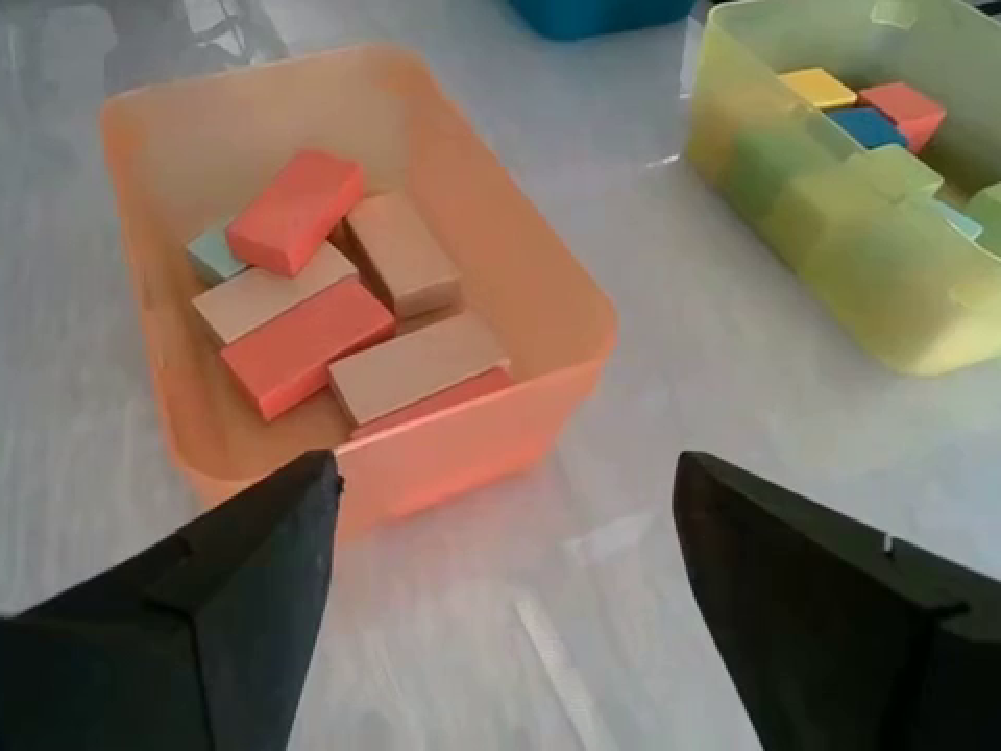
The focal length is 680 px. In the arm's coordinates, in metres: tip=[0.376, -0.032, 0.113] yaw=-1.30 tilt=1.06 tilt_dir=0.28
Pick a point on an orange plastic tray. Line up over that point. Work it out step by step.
Orange plastic tray: at (480, 251)
Where the gripper would land: (480, 692)
Offset right in the picture: about 0.005 m
Offset up in the picture: about 0.148 m
Picture right, in the arm's axes = (cos(yaw), sin(yaw)) = (cos(-1.30), sin(-1.30)) = (0.267, -0.964)
Picture up, in the arm's axes = (-sin(yaw), cos(yaw)) = (0.964, 0.267)
Move = offset right * picture right + offset up * picture up = 0.005 * (0.267, -0.964) + 0.148 * (0.964, 0.267) = (0.144, 0.035) m
New position = tip + move = (0.376, -0.032) + (0.144, 0.035) = (0.520, 0.003) m
Distance to move = sqrt(0.144^2 + 0.035^2) = 0.148 m
Lined up before moving (within 0.02 m)? 0.148 >= 0.02, so no
